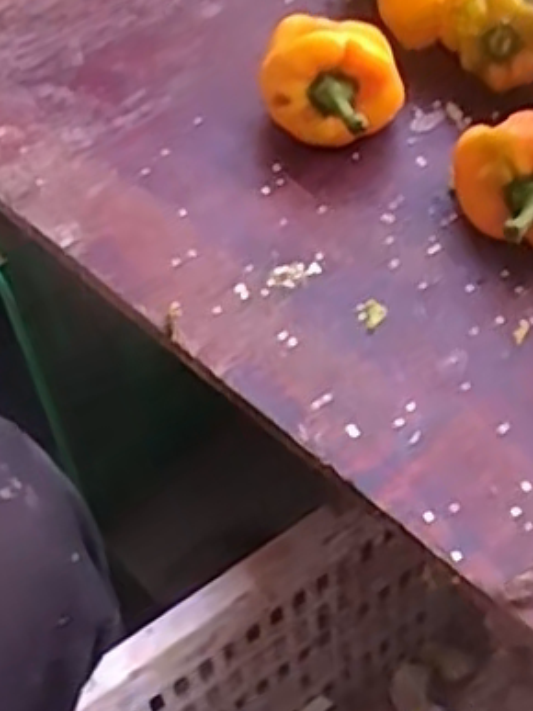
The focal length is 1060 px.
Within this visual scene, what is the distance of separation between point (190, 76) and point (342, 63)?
14.5 cm

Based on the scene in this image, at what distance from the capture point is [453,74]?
2.391 feet

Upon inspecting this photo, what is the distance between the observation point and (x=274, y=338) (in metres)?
0.552

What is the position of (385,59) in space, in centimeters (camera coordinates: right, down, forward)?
(6.9, -17.4, 62.8)

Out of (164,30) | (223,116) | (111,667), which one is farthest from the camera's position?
(164,30)

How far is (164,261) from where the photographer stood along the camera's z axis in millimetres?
589

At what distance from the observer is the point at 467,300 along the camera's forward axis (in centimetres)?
56.6

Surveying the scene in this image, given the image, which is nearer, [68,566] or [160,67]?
[68,566]

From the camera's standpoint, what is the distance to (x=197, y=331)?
1.823ft

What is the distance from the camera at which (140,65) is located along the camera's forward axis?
0.727m

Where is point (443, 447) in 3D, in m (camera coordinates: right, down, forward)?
(0.082, 0.043, 0.498)

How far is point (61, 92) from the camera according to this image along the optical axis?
710 millimetres

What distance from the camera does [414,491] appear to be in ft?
1.578

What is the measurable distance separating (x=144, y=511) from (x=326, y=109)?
407 mm

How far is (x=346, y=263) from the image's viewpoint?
590mm

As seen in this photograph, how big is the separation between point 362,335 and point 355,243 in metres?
0.071

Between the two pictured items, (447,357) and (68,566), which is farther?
(447,357)

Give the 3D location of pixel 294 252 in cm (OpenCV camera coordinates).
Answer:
(1.6, -5.8, 59.8)

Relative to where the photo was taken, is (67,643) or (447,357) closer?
(67,643)

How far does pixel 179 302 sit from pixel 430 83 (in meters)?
0.276

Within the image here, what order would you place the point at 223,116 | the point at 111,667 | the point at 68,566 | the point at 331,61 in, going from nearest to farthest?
the point at 68,566 → the point at 111,667 → the point at 331,61 → the point at 223,116

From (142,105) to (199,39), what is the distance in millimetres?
85

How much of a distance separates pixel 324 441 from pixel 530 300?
144 mm
